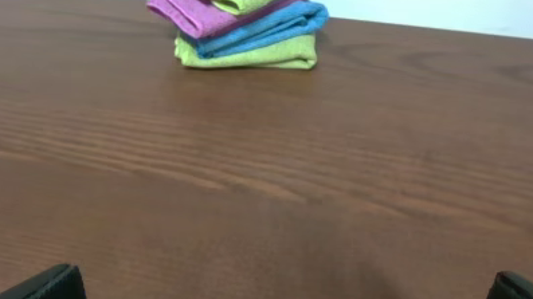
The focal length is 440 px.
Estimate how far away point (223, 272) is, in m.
0.277
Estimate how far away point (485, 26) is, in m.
0.609
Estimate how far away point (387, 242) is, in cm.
30.1
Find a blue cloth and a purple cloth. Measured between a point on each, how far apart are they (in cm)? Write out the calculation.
Blue cloth: pixel (296, 20), depth ≈ 48.0 cm
Purple cloth: pixel (181, 7), depth ≈ 43.9 cm
Gap in the image plane ≈ 11.6 cm
Depth gap = 48.0 - 43.9 = 4.1 cm
Distance = √(gap in the image plane² + depth gap²) = √(11.6² + 4.1²) = 12.3 cm
